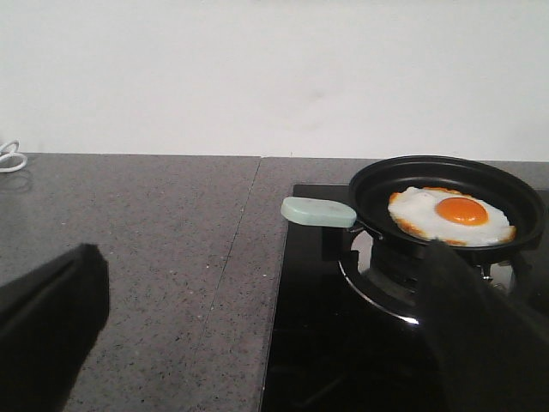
### Would a leftward swipe starting at the pale green handle, as seen by the camera, head toward the fried egg at <441, 214>?
Options: no | yes
no

### If the robot was trying to centre the fried egg at <441, 214>, did its aim overshoot to the left?
Options: yes | no
yes

### Stitching this image onto the right end of a panorama, would the round black pan at <481, 180> sit nearer the stitch line than the far edge?
Options: no | yes
no

### Would a gripper nudging the round black pan at <481, 180> straight to the image's closest side edge push it left or right?
Options: right | left
right

